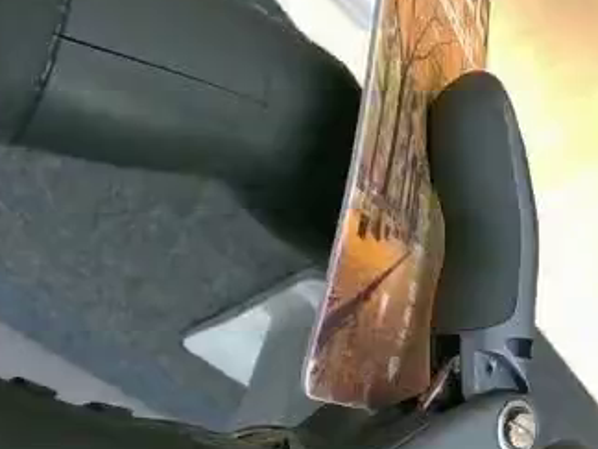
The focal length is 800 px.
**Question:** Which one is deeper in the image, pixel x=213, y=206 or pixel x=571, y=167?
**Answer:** Pixel x=213, y=206.

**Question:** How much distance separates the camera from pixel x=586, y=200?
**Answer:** 0.32 m or so.

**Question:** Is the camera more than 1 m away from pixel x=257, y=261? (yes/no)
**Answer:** Yes

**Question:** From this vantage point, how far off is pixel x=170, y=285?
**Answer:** The depth is 1.39 m.

